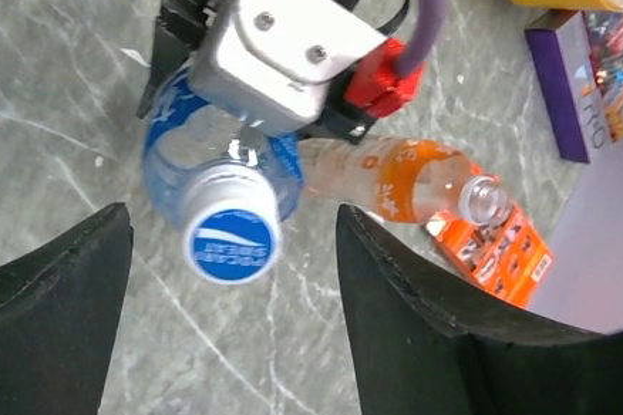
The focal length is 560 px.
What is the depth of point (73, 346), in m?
0.102
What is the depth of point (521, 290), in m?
0.681
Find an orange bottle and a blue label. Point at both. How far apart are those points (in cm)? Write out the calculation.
Orange bottle: at (400, 179), depth ≈ 36.4 cm
Blue label: at (232, 243), depth ≈ 16.5 cm
Gap in the image plane ≈ 10.3 cm
Depth gap = 36.4 - 16.5 = 19.9 cm
Distance = √(gap in the image plane² + depth gap²) = √(10.3² + 19.9²) = 22.4 cm
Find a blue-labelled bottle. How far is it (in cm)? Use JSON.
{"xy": [226, 184], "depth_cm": 17.0}
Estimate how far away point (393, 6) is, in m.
0.553
